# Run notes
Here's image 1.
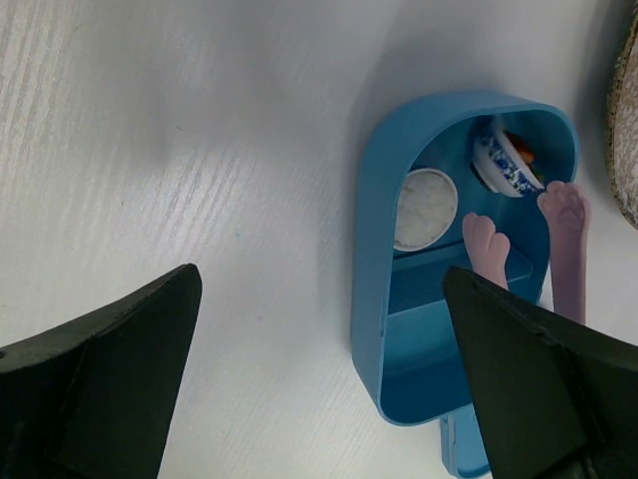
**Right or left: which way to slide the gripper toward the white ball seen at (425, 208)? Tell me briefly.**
Right, judging by the image.

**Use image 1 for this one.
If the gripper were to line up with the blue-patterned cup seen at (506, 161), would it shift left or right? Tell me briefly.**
Right, as far as I can tell.

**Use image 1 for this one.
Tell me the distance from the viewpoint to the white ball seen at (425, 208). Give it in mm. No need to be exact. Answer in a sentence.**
The white ball seen at (425, 208) sits about 207 mm away.

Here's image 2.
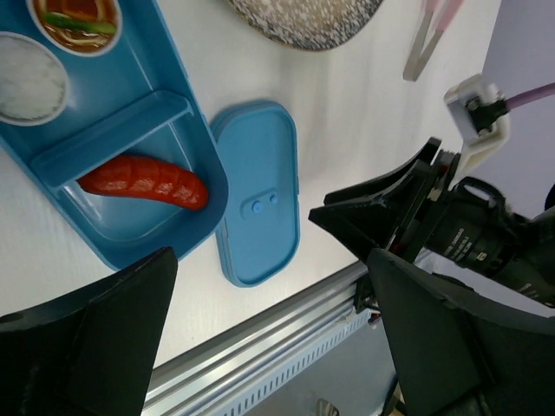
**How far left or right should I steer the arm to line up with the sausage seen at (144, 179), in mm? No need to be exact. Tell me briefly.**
86 mm to the left, approximately.

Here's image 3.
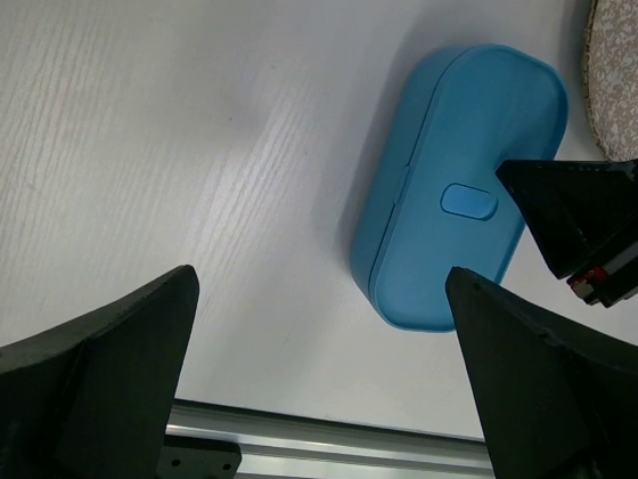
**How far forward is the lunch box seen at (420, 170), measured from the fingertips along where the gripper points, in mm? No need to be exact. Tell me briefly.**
Around 112 mm to go.

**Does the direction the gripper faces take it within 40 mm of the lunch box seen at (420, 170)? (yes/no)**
no

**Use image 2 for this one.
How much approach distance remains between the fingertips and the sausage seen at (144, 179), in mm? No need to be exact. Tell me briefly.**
About 75 mm.

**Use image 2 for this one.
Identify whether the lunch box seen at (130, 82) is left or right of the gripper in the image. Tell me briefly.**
Left for the lunch box seen at (130, 82).

